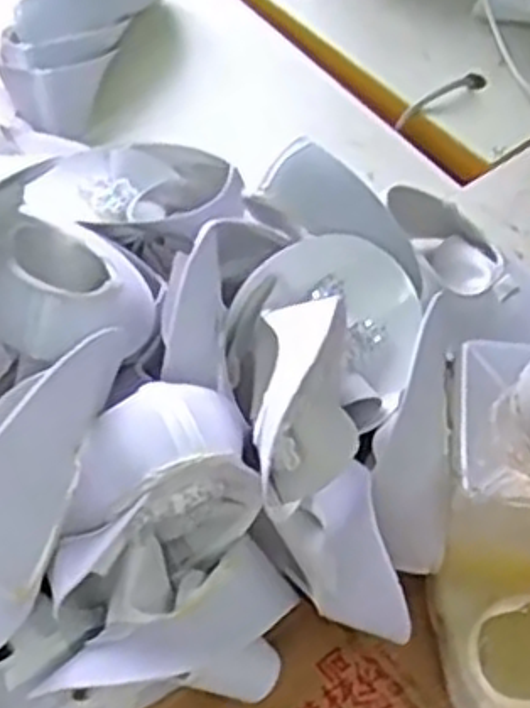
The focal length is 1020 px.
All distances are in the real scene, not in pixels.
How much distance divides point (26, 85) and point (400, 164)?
32.5 centimetres

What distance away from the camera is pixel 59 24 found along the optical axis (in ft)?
3.074

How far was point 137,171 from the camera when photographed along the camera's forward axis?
766 mm

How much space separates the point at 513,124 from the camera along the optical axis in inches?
35.66

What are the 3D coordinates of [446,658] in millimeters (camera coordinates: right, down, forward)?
(106, 178, 575)

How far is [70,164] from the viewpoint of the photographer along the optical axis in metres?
0.767

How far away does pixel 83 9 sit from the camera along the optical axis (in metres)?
0.946

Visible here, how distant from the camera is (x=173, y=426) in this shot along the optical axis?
0.504 metres

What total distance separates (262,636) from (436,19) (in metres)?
0.645

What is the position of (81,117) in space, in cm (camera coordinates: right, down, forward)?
(-15.5, -20.0, 91.1)

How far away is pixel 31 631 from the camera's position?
571 mm

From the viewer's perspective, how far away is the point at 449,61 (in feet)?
3.072

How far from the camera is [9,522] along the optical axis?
19.12 inches

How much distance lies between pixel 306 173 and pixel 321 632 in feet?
0.922

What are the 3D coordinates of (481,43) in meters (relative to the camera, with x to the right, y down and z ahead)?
(0.201, -0.283, 0.951)
